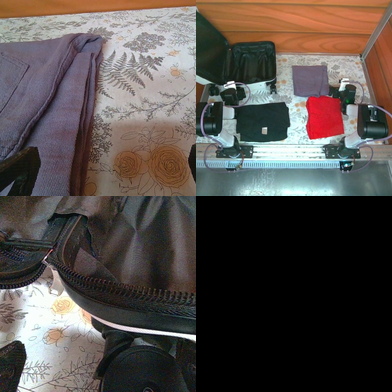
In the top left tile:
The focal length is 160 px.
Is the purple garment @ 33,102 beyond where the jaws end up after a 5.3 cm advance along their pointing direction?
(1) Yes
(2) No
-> 1
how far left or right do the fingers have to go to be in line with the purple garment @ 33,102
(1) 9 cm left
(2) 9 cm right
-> 1
